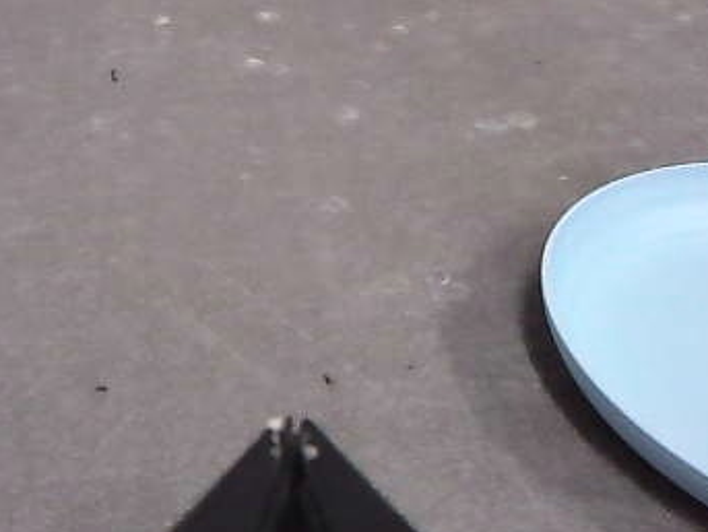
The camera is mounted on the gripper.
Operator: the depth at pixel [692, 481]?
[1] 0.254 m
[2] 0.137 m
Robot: 1
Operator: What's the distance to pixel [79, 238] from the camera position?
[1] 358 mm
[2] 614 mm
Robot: 1
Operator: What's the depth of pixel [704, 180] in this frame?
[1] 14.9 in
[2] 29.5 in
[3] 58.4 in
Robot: 1
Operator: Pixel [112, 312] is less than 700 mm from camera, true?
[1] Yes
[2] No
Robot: 1
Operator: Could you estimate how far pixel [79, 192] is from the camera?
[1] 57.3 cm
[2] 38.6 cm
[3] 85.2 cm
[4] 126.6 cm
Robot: 2
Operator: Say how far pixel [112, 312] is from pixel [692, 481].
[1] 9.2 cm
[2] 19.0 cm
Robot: 2
